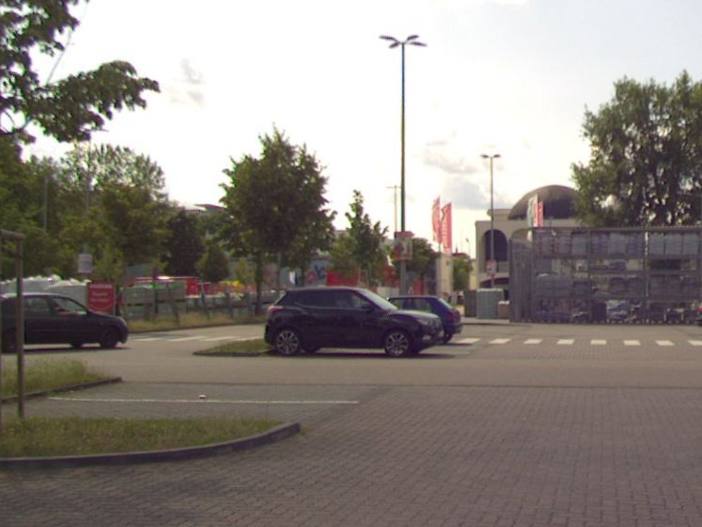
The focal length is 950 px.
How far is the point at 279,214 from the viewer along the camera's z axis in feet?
84.3

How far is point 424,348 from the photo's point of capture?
2164 cm

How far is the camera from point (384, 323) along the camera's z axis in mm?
21804

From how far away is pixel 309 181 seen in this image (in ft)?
84.3

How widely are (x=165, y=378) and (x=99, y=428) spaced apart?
715 centimetres

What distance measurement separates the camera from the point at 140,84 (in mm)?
10437

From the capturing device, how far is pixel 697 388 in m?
14.1

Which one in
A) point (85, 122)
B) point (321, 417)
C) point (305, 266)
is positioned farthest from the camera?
point (305, 266)

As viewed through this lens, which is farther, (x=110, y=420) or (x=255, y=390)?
(x=255, y=390)

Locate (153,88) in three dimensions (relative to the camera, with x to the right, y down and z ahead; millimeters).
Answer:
(-1995, -1773, 10453)

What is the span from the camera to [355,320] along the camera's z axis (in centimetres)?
2189

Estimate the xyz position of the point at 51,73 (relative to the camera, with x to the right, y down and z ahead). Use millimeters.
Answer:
(-2875, -1821, 10089)

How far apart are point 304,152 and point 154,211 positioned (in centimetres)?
1221

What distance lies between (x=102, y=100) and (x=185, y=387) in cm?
733

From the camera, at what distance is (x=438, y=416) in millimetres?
11720

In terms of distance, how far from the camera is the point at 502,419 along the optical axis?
11289 millimetres

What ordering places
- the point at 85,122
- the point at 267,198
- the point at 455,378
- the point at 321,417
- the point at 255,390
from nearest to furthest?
the point at 85,122 < the point at 321,417 < the point at 255,390 < the point at 455,378 < the point at 267,198

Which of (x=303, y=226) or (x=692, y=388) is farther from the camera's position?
(x=303, y=226)

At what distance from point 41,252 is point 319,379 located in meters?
48.8

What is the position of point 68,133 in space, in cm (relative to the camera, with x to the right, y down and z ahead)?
(-265, -122, 981)

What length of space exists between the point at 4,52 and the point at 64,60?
1.77ft

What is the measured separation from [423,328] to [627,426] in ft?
37.3

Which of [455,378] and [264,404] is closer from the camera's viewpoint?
[264,404]
